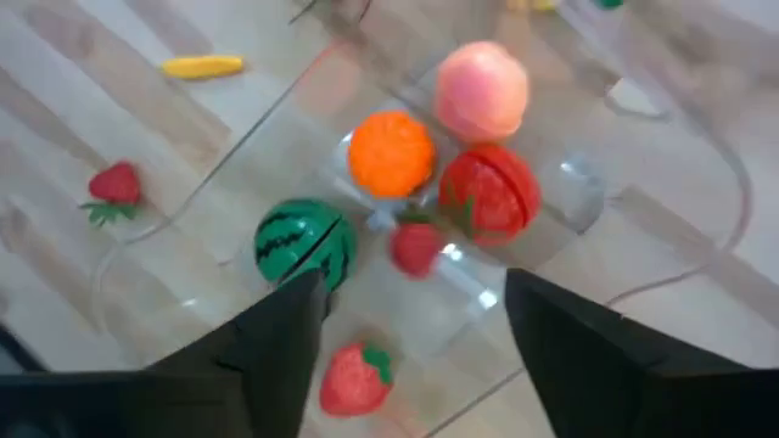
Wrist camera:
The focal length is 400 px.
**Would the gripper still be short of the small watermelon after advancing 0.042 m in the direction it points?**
Yes.

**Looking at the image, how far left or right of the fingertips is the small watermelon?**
Left by 0.057 m.

